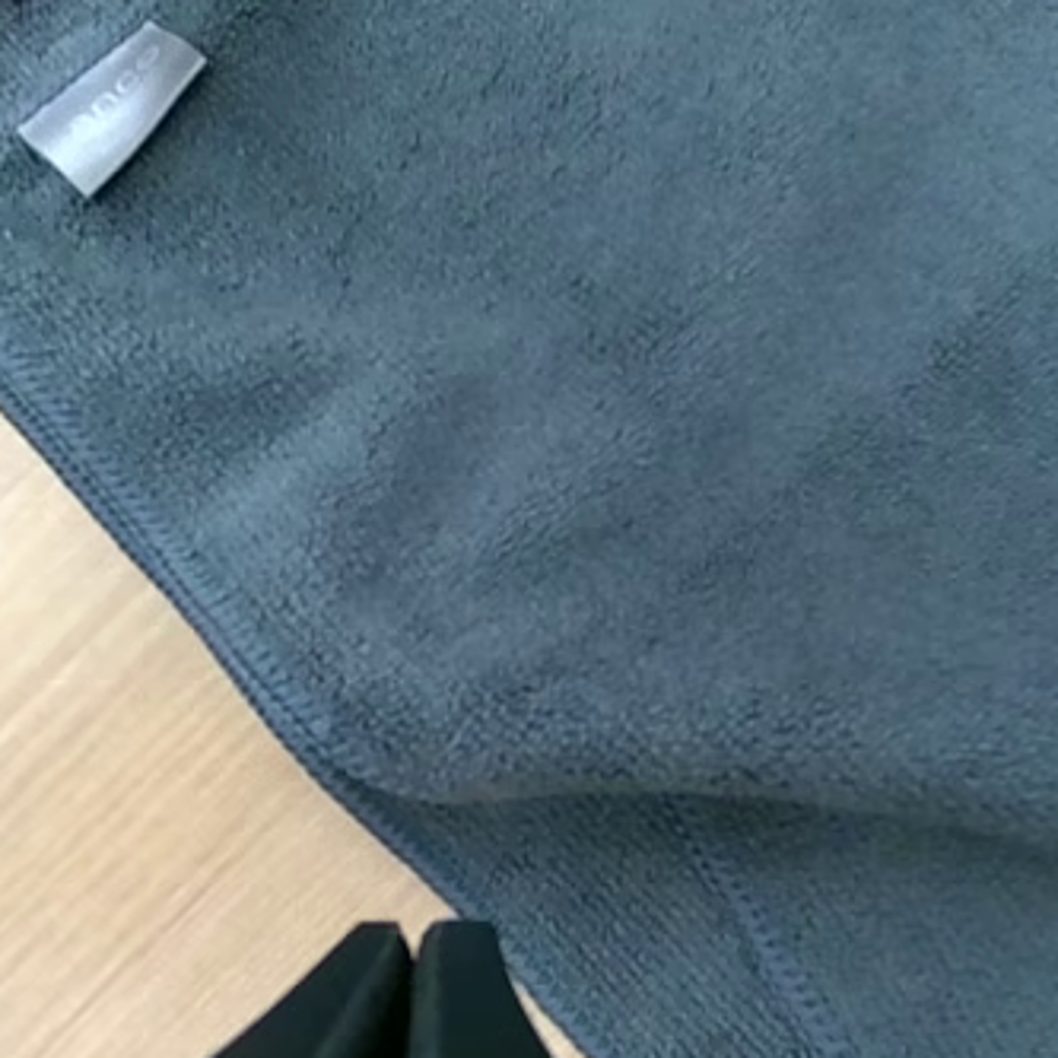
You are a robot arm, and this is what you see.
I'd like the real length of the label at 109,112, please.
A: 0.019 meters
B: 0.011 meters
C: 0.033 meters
C
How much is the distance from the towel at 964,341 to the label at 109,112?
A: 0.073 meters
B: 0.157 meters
B
